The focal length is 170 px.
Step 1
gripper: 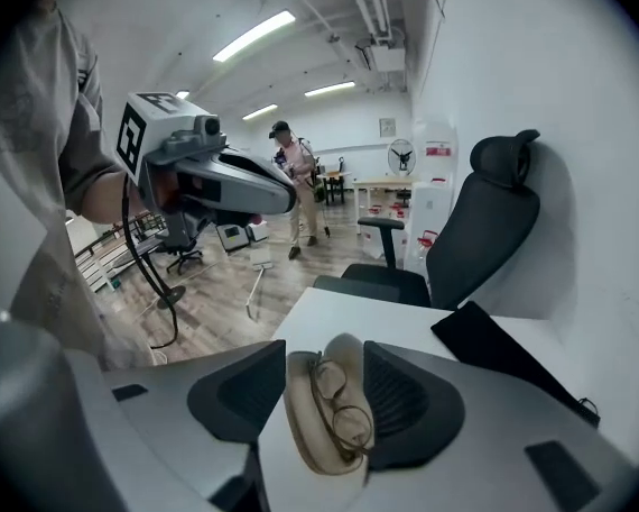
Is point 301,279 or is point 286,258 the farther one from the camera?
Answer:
Checking point 301,279 against point 286,258, the farther from the camera turns out to be point 286,258.
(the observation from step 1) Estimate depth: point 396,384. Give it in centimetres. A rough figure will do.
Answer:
The camera depth at point 396,384 is 6 cm.
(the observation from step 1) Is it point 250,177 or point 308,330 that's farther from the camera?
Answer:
For point 250,177 versus point 308,330, the deeper object is point 308,330.
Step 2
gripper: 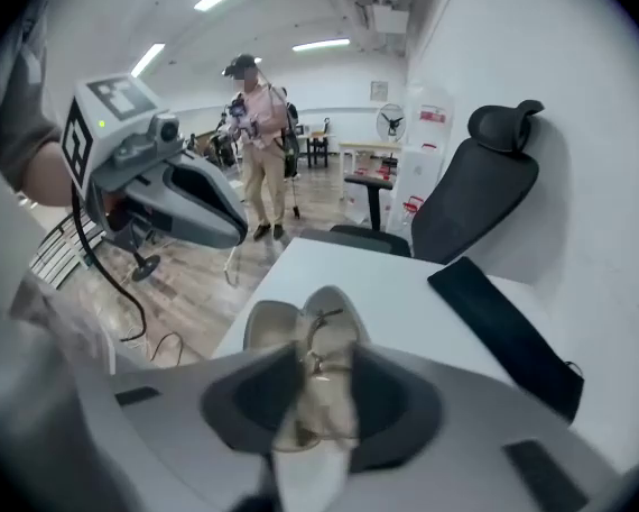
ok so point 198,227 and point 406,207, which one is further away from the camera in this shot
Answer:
Of the two, point 198,227 and point 406,207, the farther is point 406,207.
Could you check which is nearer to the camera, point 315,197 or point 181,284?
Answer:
Comparing point 315,197 and point 181,284, the smaller distance from the camera belongs to point 181,284.
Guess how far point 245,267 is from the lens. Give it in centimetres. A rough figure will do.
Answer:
In camera coordinates, point 245,267 has a depth of 141 cm.
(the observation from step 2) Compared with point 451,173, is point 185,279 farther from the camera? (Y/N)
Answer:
Y
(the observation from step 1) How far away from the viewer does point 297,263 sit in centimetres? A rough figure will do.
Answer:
Relative to the camera, point 297,263 sits at a depth of 200 cm.
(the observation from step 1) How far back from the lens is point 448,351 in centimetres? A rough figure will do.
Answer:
From the look of it, point 448,351 is 22 cm from the camera.
